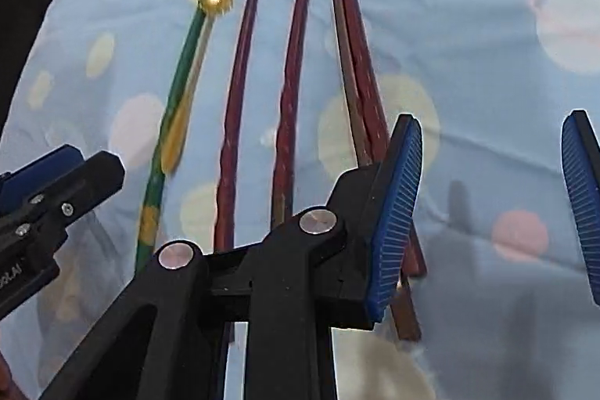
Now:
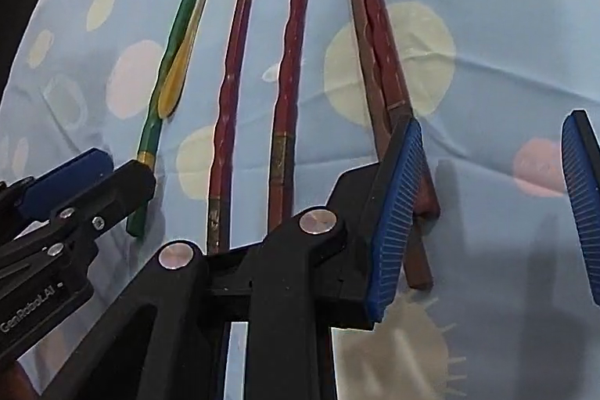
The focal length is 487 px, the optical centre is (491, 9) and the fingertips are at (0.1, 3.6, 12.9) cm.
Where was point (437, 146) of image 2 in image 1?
[423, 212]
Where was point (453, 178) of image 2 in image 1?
[438, 244]
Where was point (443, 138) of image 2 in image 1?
[428, 205]
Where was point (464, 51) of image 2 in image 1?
[448, 125]
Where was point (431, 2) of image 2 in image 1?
[418, 76]
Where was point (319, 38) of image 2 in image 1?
[313, 105]
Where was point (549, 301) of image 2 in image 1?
[529, 355]
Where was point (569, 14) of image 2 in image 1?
[546, 90]
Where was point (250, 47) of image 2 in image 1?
[248, 108]
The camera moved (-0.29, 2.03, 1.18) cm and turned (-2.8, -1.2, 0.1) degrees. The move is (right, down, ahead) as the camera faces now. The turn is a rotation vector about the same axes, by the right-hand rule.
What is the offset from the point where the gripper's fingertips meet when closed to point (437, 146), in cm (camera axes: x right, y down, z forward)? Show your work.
Match in image 1: (423, 212)
Lens distortion: too large to triangulate
Estimated depth ≈ 15.5 cm
Right of the camera ≈ -1.8 cm
Down from the camera ≈ 4.5 cm
Offset = (right, down, depth) - fingertips = (-1.8, 4.5, 15.5) - (0.1, 3.6, 12.9) = (-1.9, 0.9, 2.6) cm
Between the fingers? no
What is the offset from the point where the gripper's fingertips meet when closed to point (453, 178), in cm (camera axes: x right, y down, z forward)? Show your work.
Match in image 1: (438, 244)
Lens distortion: too large to triangulate
Estimated depth ≈ 14.9 cm
Right of the camera ≈ -1.2 cm
Down from the camera ≈ 5.4 cm
Offset = (right, down, depth) - fingertips = (-1.2, 5.4, 14.9) - (0.1, 3.6, 12.9) = (-1.3, 1.8, 2.0) cm
Between the fingers? no
